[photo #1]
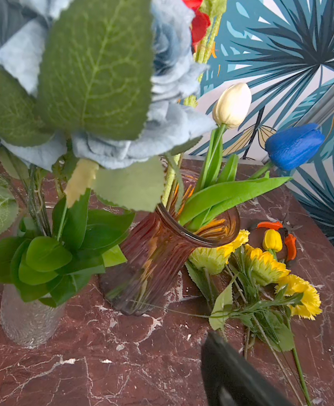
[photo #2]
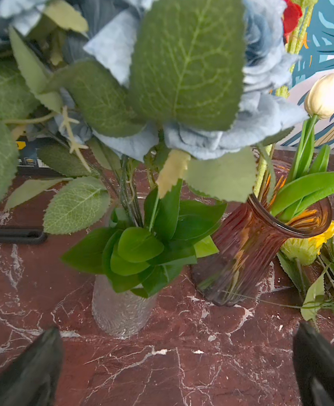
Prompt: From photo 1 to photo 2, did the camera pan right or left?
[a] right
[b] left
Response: b

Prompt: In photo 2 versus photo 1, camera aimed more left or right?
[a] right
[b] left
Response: b

